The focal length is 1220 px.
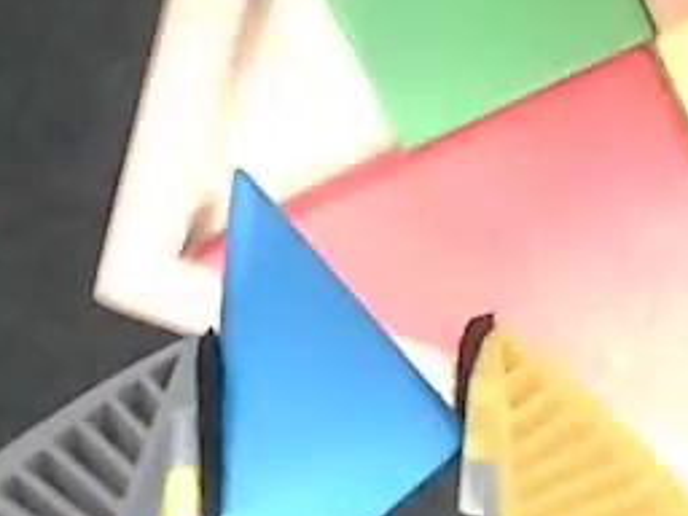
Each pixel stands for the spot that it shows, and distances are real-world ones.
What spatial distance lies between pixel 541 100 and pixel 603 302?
30 millimetres

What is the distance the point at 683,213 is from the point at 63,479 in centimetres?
9.4

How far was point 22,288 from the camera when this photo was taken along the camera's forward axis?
0.615 feet

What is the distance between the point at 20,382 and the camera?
0.194m

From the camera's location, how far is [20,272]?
0.186m

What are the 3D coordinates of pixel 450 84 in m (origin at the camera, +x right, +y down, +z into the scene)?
(0.014, -0.023, 0.164)

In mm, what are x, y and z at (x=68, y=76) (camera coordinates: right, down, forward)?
(-40, -26, 173)

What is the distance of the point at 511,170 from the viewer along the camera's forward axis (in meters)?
0.166

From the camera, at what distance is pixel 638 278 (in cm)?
16.9

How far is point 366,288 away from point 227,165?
0.027 metres

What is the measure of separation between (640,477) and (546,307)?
0.218 feet

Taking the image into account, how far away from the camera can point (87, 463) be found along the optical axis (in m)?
0.110

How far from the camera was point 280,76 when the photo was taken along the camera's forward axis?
16.8 cm

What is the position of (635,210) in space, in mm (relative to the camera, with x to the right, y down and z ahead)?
(39, -6, 165)

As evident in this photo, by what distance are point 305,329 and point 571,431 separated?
0.027 meters

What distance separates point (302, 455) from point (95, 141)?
74 millimetres

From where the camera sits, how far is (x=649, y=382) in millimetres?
174

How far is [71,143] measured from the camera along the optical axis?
177 mm
